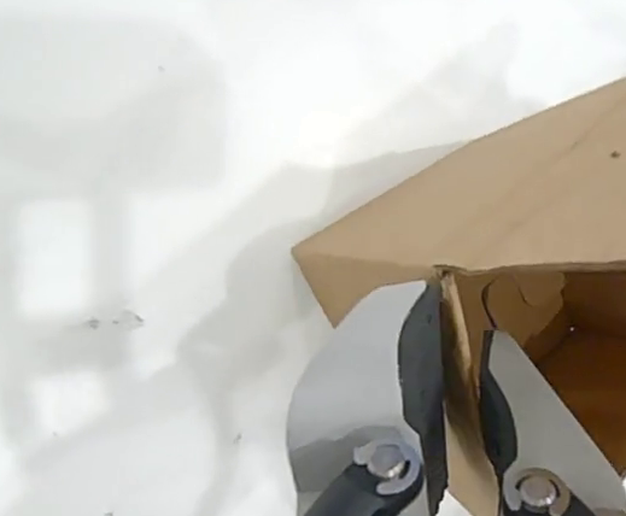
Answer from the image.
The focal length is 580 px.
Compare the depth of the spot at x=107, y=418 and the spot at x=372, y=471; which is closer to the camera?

The spot at x=372, y=471.

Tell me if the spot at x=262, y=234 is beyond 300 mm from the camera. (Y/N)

N.

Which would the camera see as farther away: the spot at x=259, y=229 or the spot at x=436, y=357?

The spot at x=259, y=229.

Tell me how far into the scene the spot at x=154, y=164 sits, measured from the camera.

167 mm.

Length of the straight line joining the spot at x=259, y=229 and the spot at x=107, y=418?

65 mm.

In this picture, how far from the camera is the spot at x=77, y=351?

162 mm.

